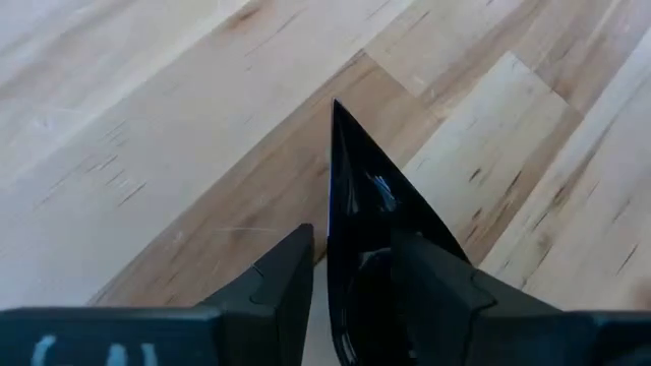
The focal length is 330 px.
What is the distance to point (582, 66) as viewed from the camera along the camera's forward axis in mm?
151

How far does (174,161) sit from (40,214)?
4.4 centimetres

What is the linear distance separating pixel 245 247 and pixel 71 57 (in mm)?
92

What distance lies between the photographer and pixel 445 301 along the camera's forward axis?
0.226 feet

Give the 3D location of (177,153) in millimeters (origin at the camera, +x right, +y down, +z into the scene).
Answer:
(-52, -12, 114)

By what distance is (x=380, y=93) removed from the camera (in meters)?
0.132

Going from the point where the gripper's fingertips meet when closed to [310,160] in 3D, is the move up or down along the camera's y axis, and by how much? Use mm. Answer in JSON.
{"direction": "up", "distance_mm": 29}

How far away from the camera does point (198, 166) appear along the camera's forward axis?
0.375 feet

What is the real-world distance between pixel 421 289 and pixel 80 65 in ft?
0.443

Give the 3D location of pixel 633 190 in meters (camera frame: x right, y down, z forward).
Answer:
(0.130, 0.002, 0.139)

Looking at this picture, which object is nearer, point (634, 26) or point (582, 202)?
point (582, 202)

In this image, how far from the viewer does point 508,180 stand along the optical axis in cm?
13.1

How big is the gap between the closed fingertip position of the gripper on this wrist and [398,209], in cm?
1.7

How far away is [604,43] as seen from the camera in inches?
6.16

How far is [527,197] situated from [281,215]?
97 mm

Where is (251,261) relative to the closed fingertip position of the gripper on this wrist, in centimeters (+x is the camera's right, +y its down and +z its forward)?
(-3.5, 0.6, 0.0)

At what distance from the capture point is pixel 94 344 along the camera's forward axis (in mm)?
35

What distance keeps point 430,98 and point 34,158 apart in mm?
144

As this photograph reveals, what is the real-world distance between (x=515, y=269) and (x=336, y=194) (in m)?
0.074

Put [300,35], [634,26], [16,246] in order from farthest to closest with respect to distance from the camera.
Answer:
1. [634,26]
2. [300,35]
3. [16,246]

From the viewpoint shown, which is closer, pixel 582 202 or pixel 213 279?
pixel 213 279

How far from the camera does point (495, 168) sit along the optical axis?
13.2cm

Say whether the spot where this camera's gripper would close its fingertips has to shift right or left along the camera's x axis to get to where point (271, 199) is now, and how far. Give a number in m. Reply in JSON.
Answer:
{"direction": "left", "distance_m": 0.030}

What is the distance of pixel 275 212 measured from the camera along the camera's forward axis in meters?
0.114

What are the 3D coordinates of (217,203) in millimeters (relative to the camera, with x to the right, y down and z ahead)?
(-38, 6, 112)

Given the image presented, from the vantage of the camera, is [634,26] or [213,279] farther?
[634,26]

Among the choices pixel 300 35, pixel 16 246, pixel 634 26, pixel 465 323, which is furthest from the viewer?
pixel 634 26
